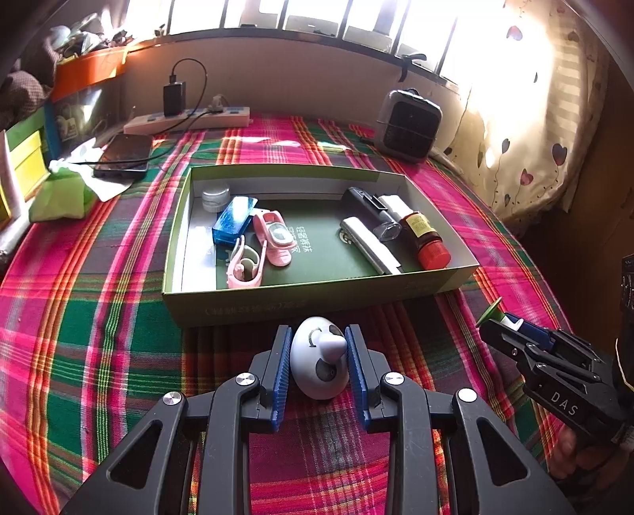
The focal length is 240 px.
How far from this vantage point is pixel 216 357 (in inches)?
5.02

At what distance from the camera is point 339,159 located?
34.3 cm

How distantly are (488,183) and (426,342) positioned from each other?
1.885 ft

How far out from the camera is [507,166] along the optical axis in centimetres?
45.5

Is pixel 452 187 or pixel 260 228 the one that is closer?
pixel 260 228

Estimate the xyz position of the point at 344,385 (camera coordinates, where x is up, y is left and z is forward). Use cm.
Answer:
(-5.8, -1.4, 11.2)

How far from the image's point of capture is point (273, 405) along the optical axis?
2.80 inches

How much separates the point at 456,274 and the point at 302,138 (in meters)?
0.34

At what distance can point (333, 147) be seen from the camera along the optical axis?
367mm

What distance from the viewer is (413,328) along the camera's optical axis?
0.555 ft

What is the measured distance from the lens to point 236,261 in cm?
15.0

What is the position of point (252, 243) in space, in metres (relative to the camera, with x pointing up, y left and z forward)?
(0.021, 0.051, 0.189)

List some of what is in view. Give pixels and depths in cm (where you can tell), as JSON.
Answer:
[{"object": "green box", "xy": [277, 305], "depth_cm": 13.6}, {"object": "small dark heater", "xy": [410, 127], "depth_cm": 36.5}, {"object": "green cloth", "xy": [61, 196]}, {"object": "phone", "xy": [125, 153], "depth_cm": 22.6}, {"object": "white oval gadget", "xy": [320, 363], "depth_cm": 10.7}, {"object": "power strip", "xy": [186, 121], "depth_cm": 33.5}]

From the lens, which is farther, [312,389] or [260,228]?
[260,228]

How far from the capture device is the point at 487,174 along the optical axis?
49.1 cm

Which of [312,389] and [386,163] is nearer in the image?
[312,389]

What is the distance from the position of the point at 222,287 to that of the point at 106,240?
0.436 feet

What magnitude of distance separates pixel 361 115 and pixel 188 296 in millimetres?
601
